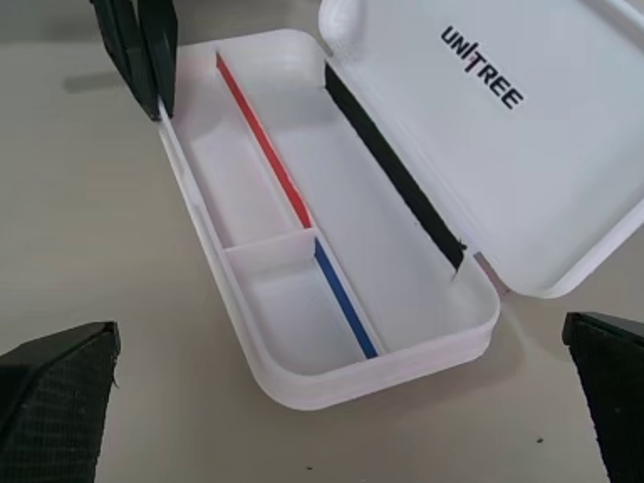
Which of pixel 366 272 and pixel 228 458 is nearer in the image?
pixel 228 458

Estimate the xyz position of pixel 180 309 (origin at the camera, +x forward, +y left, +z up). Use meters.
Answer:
(0.240, 0.052, -0.025)

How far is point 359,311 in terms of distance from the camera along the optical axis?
23.8 centimetres

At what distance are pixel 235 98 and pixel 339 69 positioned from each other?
0.164ft

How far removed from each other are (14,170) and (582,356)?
252mm

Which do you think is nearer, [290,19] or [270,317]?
[270,317]

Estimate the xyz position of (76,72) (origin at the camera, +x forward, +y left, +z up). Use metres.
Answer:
(0.327, 0.121, 0.083)

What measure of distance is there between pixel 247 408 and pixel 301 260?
61 millimetres

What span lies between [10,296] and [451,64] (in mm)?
193

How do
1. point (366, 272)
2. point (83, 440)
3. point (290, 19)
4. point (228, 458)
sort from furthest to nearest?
point (290, 19), point (366, 272), point (228, 458), point (83, 440)

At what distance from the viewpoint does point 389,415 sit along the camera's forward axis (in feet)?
0.711

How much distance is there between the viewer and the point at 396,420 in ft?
0.708

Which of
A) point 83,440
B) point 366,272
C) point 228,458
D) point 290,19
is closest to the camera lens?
point 83,440

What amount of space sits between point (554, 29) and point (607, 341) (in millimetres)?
173

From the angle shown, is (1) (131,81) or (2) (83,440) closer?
(2) (83,440)

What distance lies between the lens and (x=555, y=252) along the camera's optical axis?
21.9 centimetres

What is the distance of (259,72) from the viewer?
1.093 feet

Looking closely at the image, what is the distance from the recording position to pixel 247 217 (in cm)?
26.9

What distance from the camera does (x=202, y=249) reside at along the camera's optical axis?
0.260m

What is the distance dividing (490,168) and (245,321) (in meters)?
0.106

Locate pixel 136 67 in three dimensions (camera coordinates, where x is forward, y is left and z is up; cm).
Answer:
(28.8, 8.0, 7.5)

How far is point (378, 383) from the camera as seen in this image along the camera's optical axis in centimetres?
21.6

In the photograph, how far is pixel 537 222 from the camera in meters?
0.228
